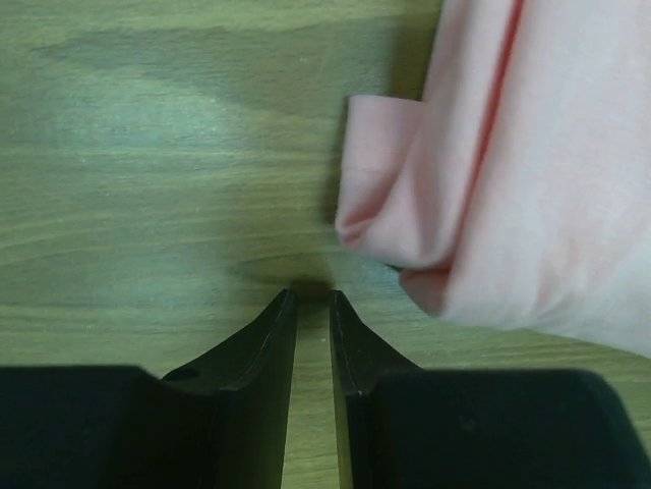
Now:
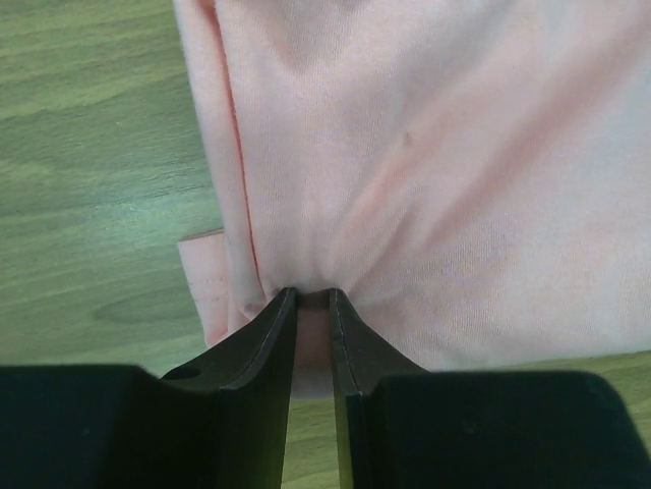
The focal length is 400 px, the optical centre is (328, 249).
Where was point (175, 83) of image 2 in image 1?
[378, 25]
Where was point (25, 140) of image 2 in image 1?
[190, 60]
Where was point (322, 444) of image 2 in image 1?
hidden
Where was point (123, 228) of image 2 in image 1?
[281, 181]
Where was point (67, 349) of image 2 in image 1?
[192, 302]
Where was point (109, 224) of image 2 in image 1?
[267, 174]
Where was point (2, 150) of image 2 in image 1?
[161, 67]
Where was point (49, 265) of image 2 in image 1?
[190, 209]
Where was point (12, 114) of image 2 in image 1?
[181, 26]
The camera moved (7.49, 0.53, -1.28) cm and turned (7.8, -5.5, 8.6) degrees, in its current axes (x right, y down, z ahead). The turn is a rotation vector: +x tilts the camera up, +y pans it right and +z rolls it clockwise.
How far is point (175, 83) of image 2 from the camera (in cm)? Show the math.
Match in image 1: (378, 25)
Lens distortion: small
With the camera's turn undone = (378, 25) rotated by (-7.8, 5.5, -8.6) degrees = (384, 82)
Parallax in x = 384 - 175 = 209 px
Pixels from centre = 384 - 328 = 56 px
Depth = (focal length * move right - pixels from centre * move ahead) / parallax = (400 * 7.49 - 56 * (-1.28)) / 209 = (2996 - (-71.68)) / 209 = 3067.68 / 209 = 14.7 cm
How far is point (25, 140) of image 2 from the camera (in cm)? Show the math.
Match in image 1: (190, 60)
Lens distortion: small
With the camera's turn undone = (190, 60) rotated by (-7.8, 5.5, -8.6) degrees = (217, 145)
Parallax in x = 217 - 25 = 192 px
Pixels from centre = 217 - 328 = -111 px
Depth = (focal length * move right - pixels from centre * move ahead) / parallax = (400 * 7.49 - (-111) * (-1.28)) / 192 = (2996 - 142.08) / 192 = 2853.92 / 192 = 14.9 cm
